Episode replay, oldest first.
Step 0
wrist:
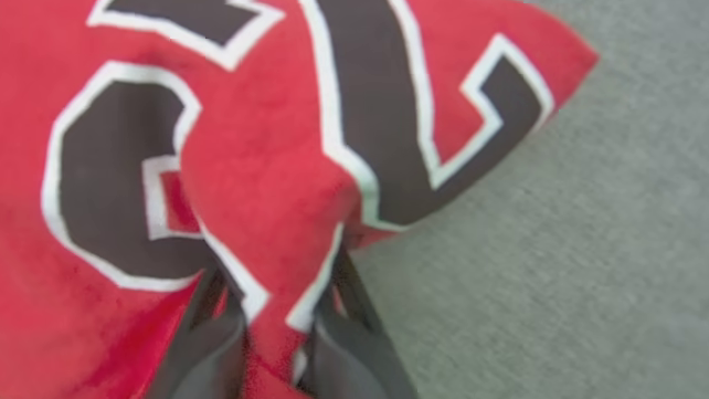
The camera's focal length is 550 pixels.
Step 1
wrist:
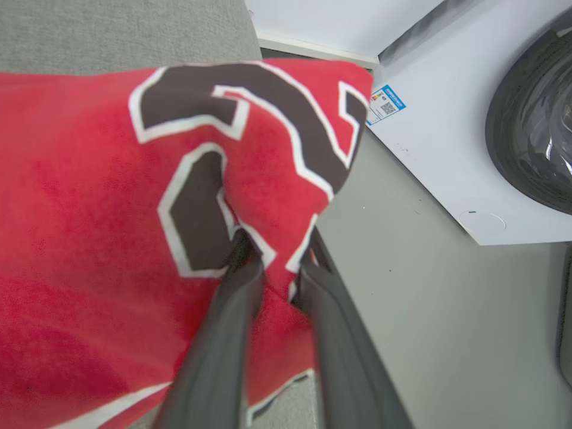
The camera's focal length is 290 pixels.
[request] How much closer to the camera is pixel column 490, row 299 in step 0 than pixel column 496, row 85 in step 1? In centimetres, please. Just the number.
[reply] 33.4
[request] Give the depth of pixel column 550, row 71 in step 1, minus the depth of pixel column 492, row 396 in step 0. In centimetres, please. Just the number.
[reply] 27.3
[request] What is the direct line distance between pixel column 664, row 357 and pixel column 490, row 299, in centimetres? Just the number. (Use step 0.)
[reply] 4.9
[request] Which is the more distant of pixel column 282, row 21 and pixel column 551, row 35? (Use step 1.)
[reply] pixel column 282, row 21
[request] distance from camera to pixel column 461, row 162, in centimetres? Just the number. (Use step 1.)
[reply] 59.0
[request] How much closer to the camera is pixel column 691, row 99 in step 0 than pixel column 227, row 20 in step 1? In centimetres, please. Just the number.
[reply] 3.2
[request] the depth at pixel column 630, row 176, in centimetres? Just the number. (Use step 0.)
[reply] 16.6
